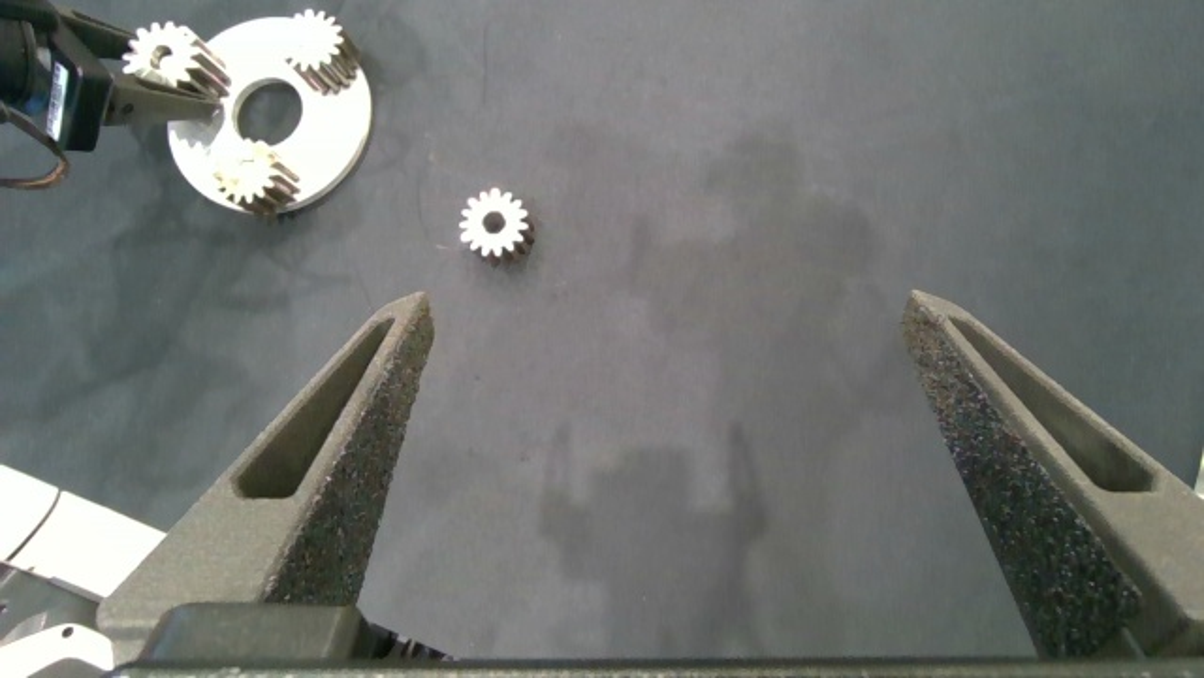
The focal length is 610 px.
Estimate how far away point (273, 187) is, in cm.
38.6
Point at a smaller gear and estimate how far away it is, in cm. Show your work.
Pixel: (256, 179)
Edges: (225, 150), (282, 207)
Apparent size = sqrt((282 - 225)^2 + (207 - 150)^2) = 81 px
True size ≈ 5.4 cm
Depth = focal length * true size / apparent size = 610 * 5.4 / 81 = 40.7 cm
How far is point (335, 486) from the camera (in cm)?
8.2
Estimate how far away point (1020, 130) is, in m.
0.39
